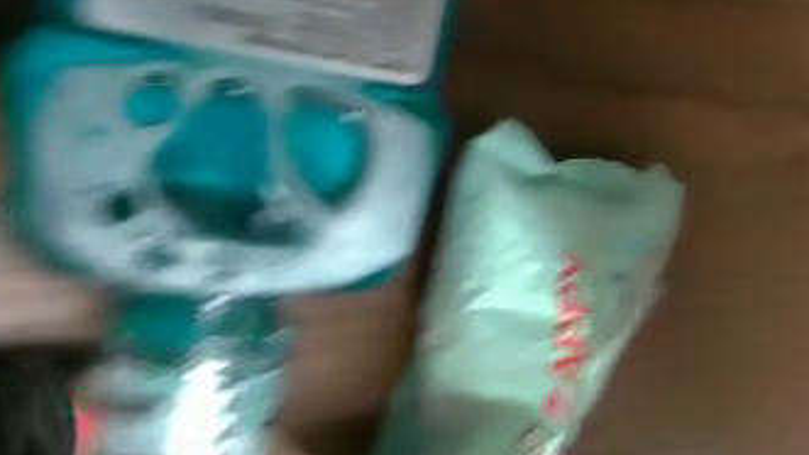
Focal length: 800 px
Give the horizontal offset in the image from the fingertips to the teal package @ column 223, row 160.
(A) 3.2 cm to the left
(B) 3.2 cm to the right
(A) 3.2 cm to the left
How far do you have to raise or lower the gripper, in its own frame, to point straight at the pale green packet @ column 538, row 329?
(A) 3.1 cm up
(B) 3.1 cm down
(B) 3.1 cm down
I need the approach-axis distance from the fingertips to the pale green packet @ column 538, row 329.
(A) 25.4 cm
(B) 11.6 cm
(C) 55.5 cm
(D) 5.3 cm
(D) 5.3 cm
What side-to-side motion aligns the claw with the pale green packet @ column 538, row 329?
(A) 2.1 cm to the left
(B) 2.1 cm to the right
(B) 2.1 cm to the right
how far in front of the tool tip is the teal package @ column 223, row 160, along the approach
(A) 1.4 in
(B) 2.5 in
(A) 1.4 in
